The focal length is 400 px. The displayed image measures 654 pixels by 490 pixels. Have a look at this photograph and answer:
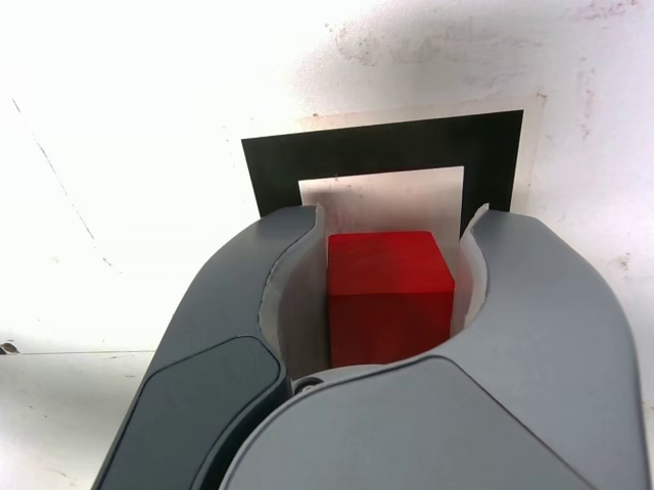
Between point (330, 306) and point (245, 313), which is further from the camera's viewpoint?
point (330, 306)

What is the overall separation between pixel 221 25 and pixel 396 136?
0.220ft

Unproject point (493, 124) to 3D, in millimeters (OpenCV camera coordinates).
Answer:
(57, -41, 134)

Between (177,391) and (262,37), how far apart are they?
0.107 m

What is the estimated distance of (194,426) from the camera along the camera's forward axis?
0.061m

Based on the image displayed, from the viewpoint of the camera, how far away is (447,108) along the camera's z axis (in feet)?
0.435

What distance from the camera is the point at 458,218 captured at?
15.6 centimetres

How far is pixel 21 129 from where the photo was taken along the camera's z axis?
0.148 m

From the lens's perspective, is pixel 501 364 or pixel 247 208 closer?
pixel 501 364

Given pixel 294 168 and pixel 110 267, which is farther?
pixel 110 267

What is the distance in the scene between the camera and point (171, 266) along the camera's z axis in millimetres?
181

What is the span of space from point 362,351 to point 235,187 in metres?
0.078

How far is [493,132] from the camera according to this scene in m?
0.136

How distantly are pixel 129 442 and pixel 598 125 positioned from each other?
6.19 inches

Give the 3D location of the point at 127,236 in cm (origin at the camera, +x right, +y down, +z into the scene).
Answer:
(-8.6, -0.4, 17.3)

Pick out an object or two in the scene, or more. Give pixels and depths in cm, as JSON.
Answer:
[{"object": "red cube", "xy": [389, 295], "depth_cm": 12.1}]

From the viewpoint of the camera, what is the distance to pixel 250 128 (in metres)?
0.141

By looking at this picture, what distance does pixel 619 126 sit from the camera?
13.1cm
